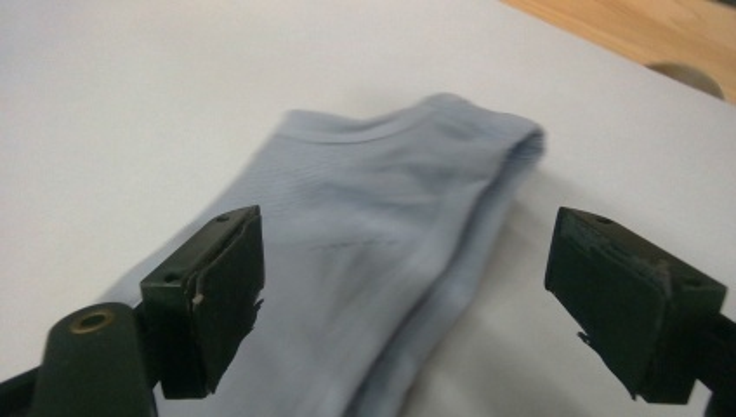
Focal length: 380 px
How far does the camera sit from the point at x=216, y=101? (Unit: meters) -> That's 0.238 m.
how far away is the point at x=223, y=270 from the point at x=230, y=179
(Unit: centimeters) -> Best guess: 14.5 cm.
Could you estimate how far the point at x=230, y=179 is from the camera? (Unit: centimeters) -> Estimated at 20.9 cm.
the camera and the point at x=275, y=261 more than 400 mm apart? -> no
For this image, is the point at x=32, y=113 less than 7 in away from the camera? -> no
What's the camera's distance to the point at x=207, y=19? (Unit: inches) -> About 10.9 in from the camera.
